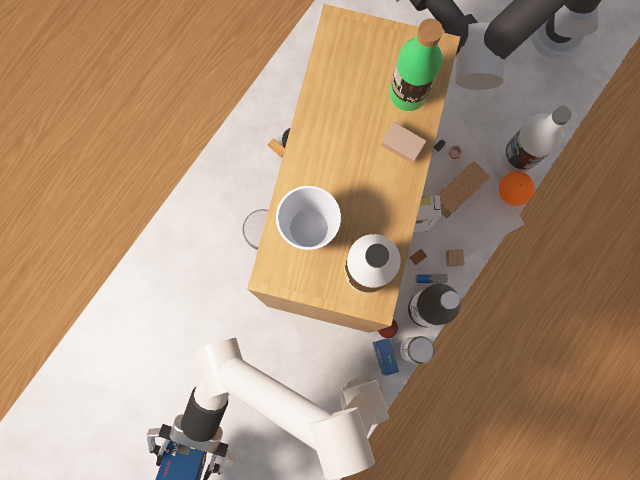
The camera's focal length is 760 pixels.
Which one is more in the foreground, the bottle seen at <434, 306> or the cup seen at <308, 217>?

Between the bottle seen at <434, 306> and the cup seen at <308, 217>, the one more in the foreground is the cup.

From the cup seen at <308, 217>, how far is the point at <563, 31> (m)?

A straight line from the cup seen at <308, 217> to the point at <563, 31> would be 0.77 m long.

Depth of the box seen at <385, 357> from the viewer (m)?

Measured from the camera, the box seen at <385, 357> is 1.50 m away.

